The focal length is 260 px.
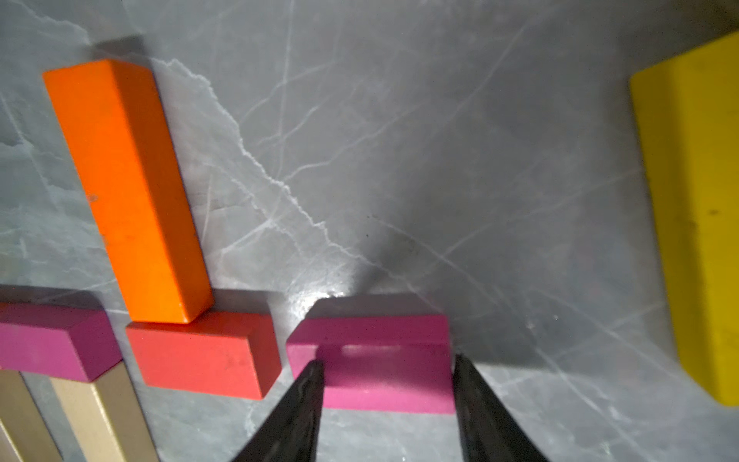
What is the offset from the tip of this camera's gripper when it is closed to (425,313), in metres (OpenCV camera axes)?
(0.018, -0.020, 0.003)

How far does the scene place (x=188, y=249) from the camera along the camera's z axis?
0.104 metres

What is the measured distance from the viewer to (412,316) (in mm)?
99

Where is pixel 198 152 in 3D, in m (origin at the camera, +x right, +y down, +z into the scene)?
(-0.068, -0.026, 0.098)

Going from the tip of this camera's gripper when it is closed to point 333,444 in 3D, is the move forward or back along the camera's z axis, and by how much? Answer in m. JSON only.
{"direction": "forward", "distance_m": 0.031}

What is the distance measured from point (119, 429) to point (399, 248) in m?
0.179

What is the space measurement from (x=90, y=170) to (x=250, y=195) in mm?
55

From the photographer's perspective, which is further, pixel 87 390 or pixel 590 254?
pixel 87 390

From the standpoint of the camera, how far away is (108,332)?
5.25 inches

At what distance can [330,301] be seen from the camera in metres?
0.105

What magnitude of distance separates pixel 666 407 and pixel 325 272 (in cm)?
12.9

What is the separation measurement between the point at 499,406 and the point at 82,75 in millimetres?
157

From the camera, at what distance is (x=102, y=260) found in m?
0.123

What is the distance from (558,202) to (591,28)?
0.043 metres

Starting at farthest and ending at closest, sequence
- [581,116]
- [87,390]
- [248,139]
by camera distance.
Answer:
[87,390], [248,139], [581,116]

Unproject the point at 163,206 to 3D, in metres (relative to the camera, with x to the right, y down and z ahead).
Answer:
(-0.079, -0.007, 0.095)

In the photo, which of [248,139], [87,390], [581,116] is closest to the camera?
[581,116]

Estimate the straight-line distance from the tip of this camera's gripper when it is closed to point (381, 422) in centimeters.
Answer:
3.8

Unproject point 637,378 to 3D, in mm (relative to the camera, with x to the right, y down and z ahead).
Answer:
(90, 49, 89)

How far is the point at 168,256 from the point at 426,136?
10.2 cm

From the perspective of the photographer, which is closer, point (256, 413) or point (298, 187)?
point (298, 187)

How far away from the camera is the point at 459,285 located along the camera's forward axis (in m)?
0.093

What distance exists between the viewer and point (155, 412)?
0.146 meters

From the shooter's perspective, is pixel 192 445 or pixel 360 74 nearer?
pixel 360 74

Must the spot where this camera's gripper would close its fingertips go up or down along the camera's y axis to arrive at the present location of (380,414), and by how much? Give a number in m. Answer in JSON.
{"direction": "down", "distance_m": 0.028}

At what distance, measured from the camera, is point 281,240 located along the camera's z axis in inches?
3.99

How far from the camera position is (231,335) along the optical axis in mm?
102
